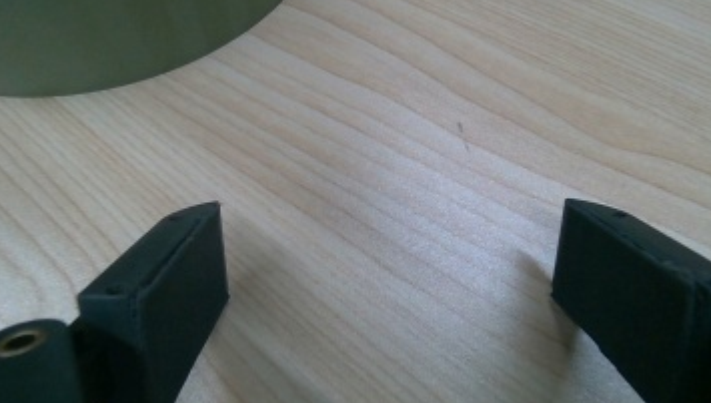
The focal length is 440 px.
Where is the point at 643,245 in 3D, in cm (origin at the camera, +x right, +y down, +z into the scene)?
(4.5, 0.7, 6.8)

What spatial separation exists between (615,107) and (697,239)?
1.71 inches

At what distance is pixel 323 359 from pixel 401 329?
1.8cm

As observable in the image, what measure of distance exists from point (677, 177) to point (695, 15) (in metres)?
0.07

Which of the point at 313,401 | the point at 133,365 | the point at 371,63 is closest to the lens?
the point at 133,365

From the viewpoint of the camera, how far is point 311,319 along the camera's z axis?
0.10 metres

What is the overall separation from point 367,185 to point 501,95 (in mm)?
52

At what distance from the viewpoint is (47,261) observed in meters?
0.10

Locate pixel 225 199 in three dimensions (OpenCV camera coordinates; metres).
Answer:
(-0.034, -0.001, 0.114)

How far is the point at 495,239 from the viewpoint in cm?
10.9

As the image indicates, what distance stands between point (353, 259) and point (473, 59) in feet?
0.26

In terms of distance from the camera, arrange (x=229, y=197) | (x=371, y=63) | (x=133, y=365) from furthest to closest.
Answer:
(x=371, y=63), (x=229, y=197), (x=133, y=365)

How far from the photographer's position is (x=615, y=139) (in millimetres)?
124

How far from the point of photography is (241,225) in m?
0.11

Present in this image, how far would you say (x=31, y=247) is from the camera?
0.351 ft

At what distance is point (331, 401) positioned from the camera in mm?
91

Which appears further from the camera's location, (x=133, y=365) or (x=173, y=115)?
(x=173, y=115)

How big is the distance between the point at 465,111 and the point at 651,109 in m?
0.06

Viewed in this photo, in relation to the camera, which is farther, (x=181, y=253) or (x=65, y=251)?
(x=65, y=251)

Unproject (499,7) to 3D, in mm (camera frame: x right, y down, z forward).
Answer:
(50, -68, 150)

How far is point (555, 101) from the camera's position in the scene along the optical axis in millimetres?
130

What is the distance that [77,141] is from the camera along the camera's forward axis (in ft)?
0.40

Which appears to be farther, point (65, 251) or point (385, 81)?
point (385, 81)
